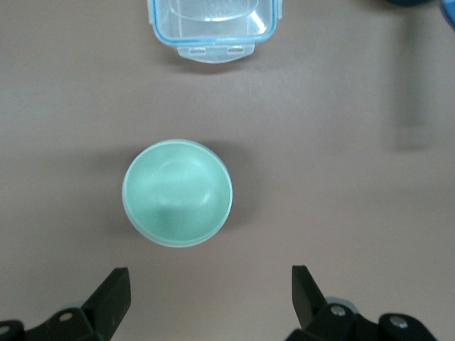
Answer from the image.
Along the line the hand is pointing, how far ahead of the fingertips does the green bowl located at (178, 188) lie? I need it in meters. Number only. 0.21
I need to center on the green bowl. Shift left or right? left
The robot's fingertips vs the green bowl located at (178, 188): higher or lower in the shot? lower
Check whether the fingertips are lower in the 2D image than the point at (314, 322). no
